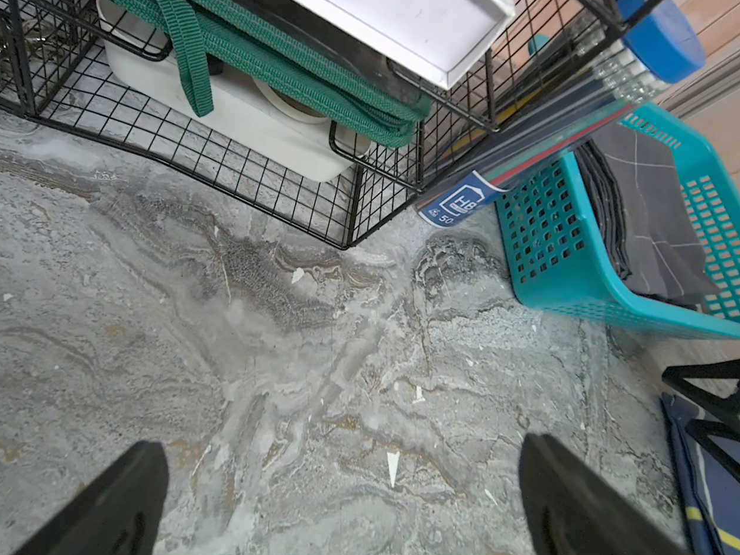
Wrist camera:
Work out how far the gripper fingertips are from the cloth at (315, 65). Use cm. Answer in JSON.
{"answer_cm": 16.2}
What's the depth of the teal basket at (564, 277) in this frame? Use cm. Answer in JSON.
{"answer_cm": 31.2}
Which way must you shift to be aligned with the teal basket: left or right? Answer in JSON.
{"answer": "right"}
